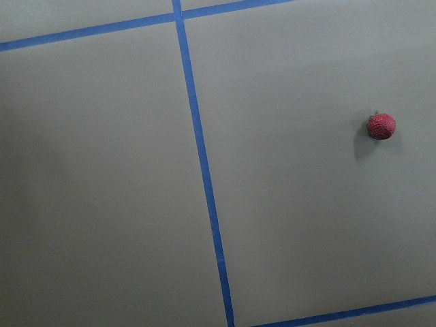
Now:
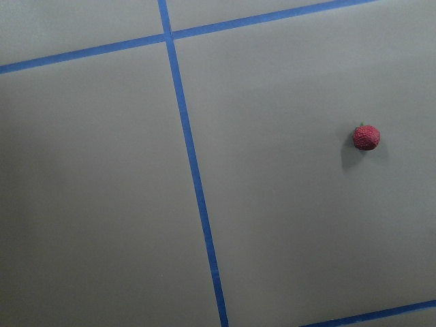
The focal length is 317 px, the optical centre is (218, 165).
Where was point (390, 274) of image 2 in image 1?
[400, 267]
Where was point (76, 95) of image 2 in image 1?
[81, 75]
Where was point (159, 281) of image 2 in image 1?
[164, 269]
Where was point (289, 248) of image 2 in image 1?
[297, 238]
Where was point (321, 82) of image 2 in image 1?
[336, 68]
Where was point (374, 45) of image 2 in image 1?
[392, 31]
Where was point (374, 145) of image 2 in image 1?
[389, 134]
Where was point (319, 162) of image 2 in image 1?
[331, 151]
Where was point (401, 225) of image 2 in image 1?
[413, 218]
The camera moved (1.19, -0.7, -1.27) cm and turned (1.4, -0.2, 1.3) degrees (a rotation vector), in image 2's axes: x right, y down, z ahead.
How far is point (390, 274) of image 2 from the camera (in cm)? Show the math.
Match in image 1: (400, 267)
Lens distortion: small
With the camera's turn undone = (400, 267) rotated by (-1.4, 0.2, -1.3) degrees = (405, 272)
Parallax in x = 405 - 390 = 15 px
Pixels from centre = 405 - 218 = 187 px
Depth = (focal length * move right - pixels from centre * move ahead) / parallax = (317 * 1.19 - 187 * (-1.27)) / 15 = (377.23 - (-237.49)) / 15 = 614.72 / 15 = 41.0 cm
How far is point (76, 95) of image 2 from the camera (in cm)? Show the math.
Match in image 1: (81, 75)
Lens distortion: small
With the camera's turn undone = (81, 75) rotated by (-1.4, 0.2, -1.3) degrees = (81, 87)
Parallax in y = 87 - 95 = -8 px, too small to triangulate
Depth ~ 39.1 cm
